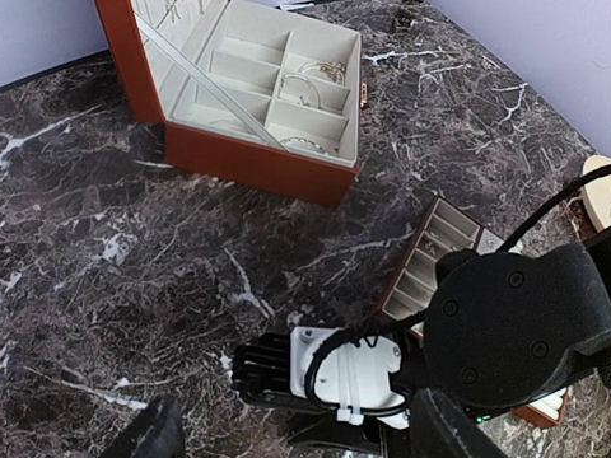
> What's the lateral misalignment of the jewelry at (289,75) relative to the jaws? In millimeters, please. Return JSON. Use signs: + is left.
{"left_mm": 3}
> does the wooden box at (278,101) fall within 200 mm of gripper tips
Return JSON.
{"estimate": false}
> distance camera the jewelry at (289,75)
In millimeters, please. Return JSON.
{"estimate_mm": 477}
